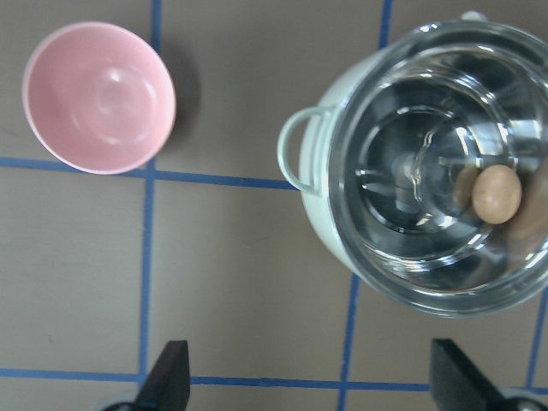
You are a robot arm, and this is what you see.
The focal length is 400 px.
<question>At what distance from the camera does the spot at pixel [401, 296] appear in millimeters? Leave out the unit.</question>
<answer>334</answer>
<question>How far from the camera would you say the spot at pixel [534, 253] is in millimeters? Leave out the unit.</question>
<answer>352</answer>
<question>What distance is there between the spot at pixel [235, 152] and the spot at pixel [159, 145] in millimeters? Leave out the unit.</question>
<answer>89</answer>
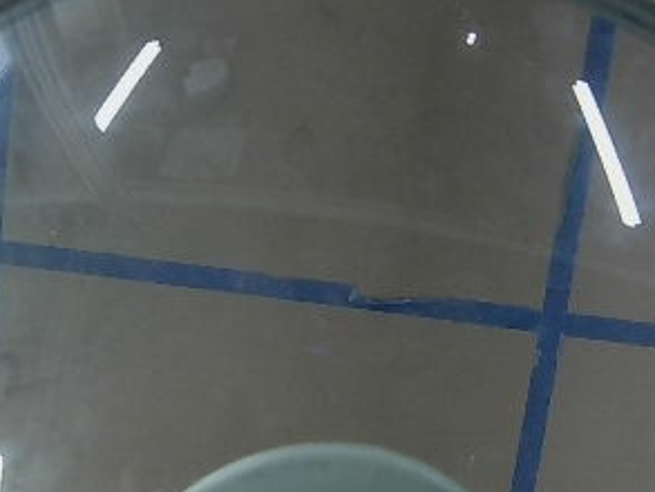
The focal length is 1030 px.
<question>At what distance from the camera does the spot at pixel [649, 240] appear in millimeters? Leave out the unit.</question>
<answer>416</answer>
<question>How far from the camera would you say the spot at pixel [443, 311] is in millimeters? Leave out the unit.</question>
<answer>432</answer>
<question>What distance is there between the spot at pixel [141, 455] and the spot at pixel [423, 455] in millimeters? Leave out the unit.</question>
<answer>126</answer>
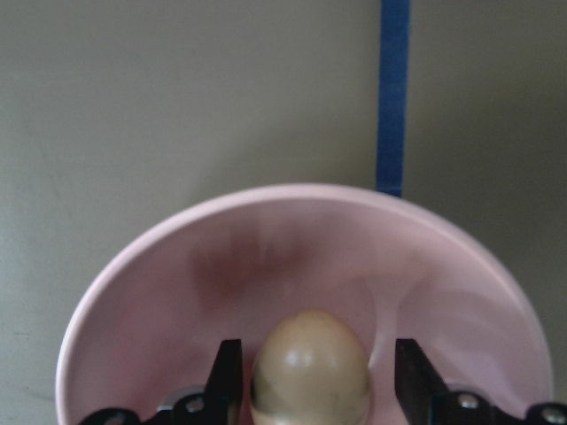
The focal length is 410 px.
<question>At what distance from the camera does the spot at pixel [52, 394] appear in millimeters? Leave out the unit.</question>
<answer>177</answer>
<question>How far from the camera would you say the spot at pixel [462, 120] is in millimeters? Leave out the unit.</question>
<answer>144</answer>
<question>What distance is there between the spot at pixel [210, 353] and the spot at pixel [429, 42] in millimeters? Leave out the unit.</question>
<answer>137</answer>
